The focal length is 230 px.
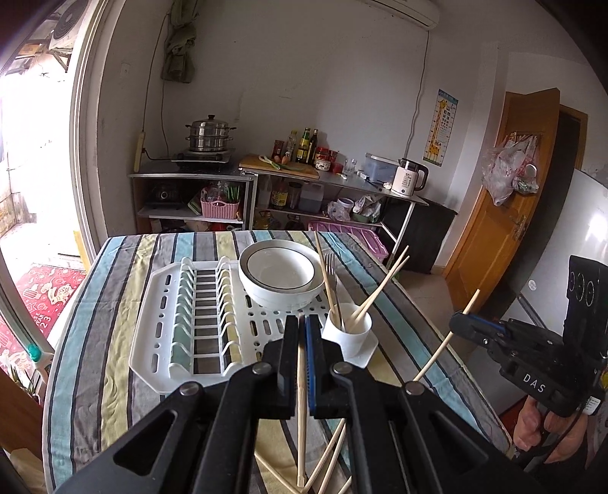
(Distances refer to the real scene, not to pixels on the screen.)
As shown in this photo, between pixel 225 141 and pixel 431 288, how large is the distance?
1.985 m

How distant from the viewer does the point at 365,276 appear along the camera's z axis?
22.07 inches

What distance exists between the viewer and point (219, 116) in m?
1.310

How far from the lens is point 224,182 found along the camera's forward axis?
3.981 ft

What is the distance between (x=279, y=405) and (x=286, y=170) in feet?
4.069

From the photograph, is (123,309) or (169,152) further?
(169,152)

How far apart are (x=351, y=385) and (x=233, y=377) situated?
0.041 m

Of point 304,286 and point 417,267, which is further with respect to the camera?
point 417,267

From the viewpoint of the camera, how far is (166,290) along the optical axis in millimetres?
392

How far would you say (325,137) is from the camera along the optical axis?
148.8cm

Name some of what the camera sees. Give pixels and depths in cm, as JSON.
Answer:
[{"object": "glazed white bowl", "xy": [281, 273], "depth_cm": 43.1}, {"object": "striped cloth", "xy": [114, 365], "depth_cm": 24.1}, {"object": "striped table", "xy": [114, 342], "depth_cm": 27.1}]

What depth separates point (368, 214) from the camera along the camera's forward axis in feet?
5.590

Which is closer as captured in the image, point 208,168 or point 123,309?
point 123,309

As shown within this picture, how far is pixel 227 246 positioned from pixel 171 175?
81.4 cm

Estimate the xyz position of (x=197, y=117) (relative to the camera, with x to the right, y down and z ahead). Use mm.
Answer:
(-709, -989, 1275)

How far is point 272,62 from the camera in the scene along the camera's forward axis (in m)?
1.149

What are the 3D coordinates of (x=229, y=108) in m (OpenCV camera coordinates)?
(-0.481, -1.040, 1.294)

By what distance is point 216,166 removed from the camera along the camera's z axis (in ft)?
3.728
